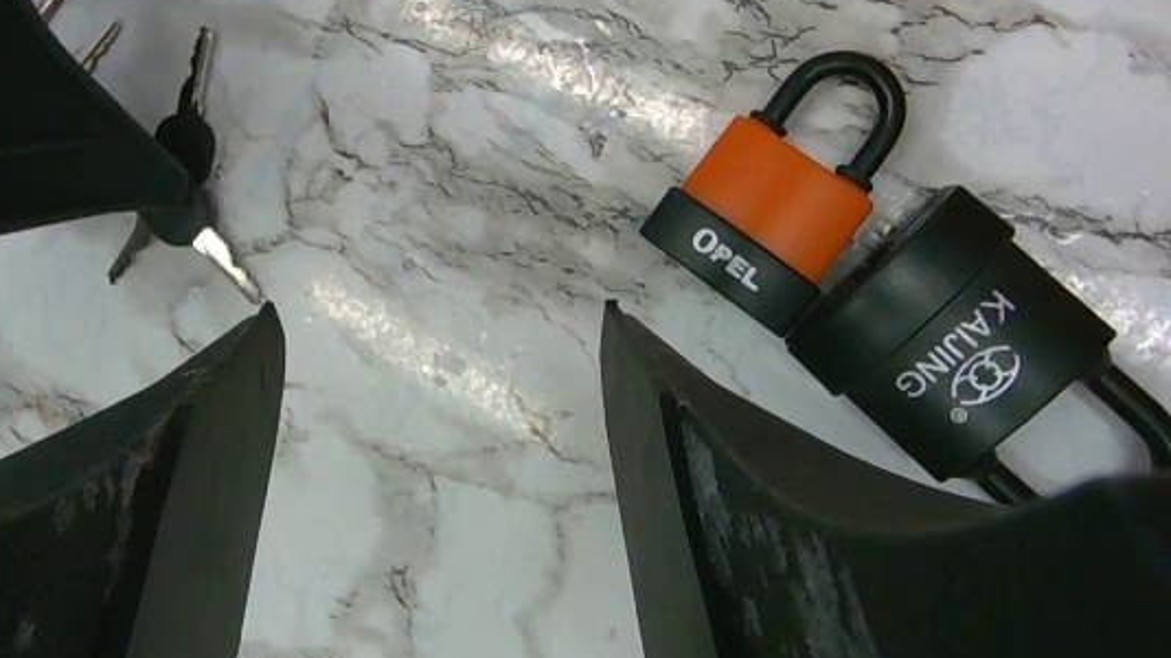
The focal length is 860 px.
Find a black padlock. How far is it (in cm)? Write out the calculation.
Pixel: (952, 336)
Edge pixels: (917, 460), (1078, 298)
Size in the image = sqrt((1078 - 917)^2 + (460 - 298)^2) = 228 px
Actual size: about 5.1 cm
Depth = focal length * actual size / size in the image = 860 * 5.1 / 228 = 19.2 cm
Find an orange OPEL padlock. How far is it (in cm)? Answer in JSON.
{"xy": [777, 205], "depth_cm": 21.6}
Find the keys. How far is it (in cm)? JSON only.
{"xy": [185, 150], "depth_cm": 29.7}
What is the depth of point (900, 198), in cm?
22.6
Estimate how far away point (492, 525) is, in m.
0.26
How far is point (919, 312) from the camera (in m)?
0.20
